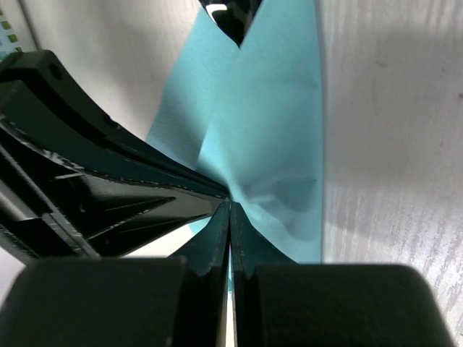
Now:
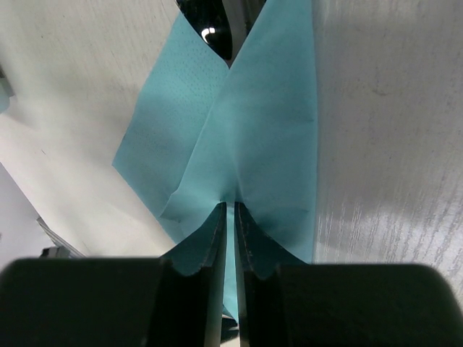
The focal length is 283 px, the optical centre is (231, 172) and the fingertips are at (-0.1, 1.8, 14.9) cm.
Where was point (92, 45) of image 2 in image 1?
[130, 39]
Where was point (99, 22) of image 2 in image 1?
[138, 17]
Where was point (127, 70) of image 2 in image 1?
[159, 60]
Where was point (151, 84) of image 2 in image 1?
[177, 70]
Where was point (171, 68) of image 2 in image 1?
[194, 54]
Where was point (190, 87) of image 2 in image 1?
[210, 70]
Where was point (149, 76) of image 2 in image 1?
[176, 64]
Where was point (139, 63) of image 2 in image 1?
[170, 52]
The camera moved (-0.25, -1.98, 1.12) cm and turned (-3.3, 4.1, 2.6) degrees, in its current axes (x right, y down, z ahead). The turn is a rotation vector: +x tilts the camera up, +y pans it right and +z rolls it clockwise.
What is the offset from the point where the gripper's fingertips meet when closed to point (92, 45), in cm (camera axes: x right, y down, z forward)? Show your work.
In image 1: (130, 39)
Lens distortion: small
Without the rotation = (130, 39) rotated by (3.3, -4.1, -2.6) degrees = (96, 20)
Disparity in y = 20 − 45 = -25 px
Pixels from centre = 20 − 172 = -152 px
Depth = (focal length × move down − pixels from centre × move ahead) ÷ disparity = (283 × (-1.98) − (-152) × 1.12) ÷ (-25) = (-560.34 − (-170.24)) ÷ (-25) = -390.1 ÷ (-25) = 15.6 cm
Right of the camera = (x − centre x) × depth ÷ focal length = (92 − 231) × 15.6 ÷ 283 = -7.7 cm
Down from the camera = (y − centre y) × depth ÷ focal length = (45 − 172) × 15.6 ÷ 283 = -7.0 cm
Offset = (right, down, depth) − fingertips = (-7.7, -7.0, 15.6) − (-0.1, 1.8, 14.9) = (-7.6, -8.8, 0.7) cm
Between the fingers? no
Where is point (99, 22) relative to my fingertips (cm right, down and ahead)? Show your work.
In image 1: (138, 17)
Lens distortion: small
Without the rotation = (138, 17) rotated by (3.3, -4.1, -2.6) degrees = (103, -5)
Disparity in y = -5 − 22 = -27 px
Pixels from centre = -5 − 172 = -177 px
Depth = (focal length × move down − pixels from centre × move ahead) ÷ disparity = (283 × (-1.98) − (-177) × 1.12) ÷ (-27) = (-560.34 − (-198.24)) ÷ (-27) = -362.1 ÷ (-27) = 13.4 cm
Right of the camera = (x − centre x) × depth ÷ focal length = (99 − 231) × 13.4 ÷ 283 = -6.3 cm
Down from the camera = (y − centre y) × depth ÷ focal length = (22 − 172) × 13.4 ÷ 283 = -7.1 cm
Offset = (right, down, depth) − fingertips = (-6.3, -7.1, 13.4) − (-0.1, 1.8, 14.9) = (-6.2, -8.9, -1.5) cm
Between the fingers? no
